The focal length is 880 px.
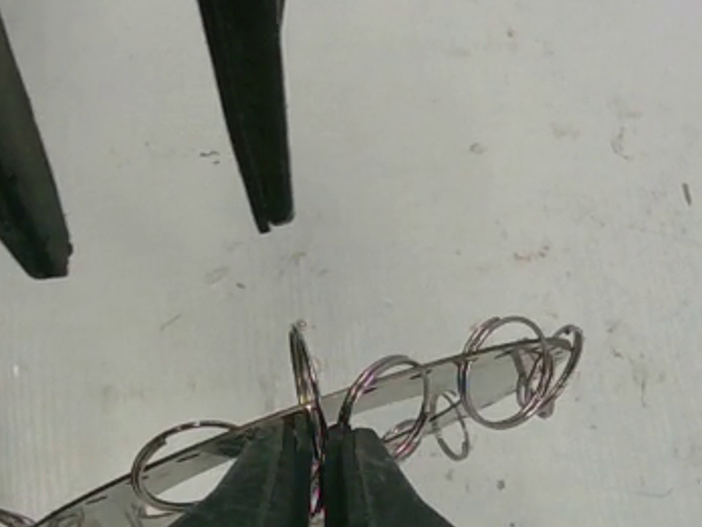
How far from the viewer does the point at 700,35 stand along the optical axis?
49.7 cm

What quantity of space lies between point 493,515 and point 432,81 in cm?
21.9

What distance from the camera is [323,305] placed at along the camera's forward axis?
392 millimetres

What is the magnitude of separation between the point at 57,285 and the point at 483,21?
260 mm

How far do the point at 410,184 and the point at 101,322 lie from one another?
0.158m

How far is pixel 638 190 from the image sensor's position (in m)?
0.446

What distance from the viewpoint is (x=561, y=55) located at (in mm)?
475

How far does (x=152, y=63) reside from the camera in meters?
0.433

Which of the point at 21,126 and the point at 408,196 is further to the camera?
the point at 408,196

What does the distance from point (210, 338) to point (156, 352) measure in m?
0.024

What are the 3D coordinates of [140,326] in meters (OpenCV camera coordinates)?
(-0.091, 0.027, 0.374)

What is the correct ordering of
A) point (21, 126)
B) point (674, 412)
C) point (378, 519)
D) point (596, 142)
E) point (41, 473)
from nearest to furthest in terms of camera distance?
1. point (378, 519)
2. point (21, 126)
3. point (41, 473)
4. point (674, 412)
5. point (596, 142)

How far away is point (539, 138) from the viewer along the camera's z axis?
1.477ft

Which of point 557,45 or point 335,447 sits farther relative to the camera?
point 557,45

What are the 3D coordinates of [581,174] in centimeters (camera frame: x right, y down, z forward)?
(11.5, -4.3, 44.4)

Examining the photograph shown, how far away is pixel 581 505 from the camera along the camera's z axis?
0.371 m

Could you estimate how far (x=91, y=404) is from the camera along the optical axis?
35.7cm

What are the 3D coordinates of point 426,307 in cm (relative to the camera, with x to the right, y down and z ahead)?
(3.4, 2.1, 39.9)

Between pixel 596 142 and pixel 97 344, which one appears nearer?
pixel 97 344

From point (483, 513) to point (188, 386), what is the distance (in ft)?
0.443

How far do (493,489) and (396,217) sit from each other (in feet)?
0.438

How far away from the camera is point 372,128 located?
0.437m

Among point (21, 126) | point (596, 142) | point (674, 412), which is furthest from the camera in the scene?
point (596, 142)
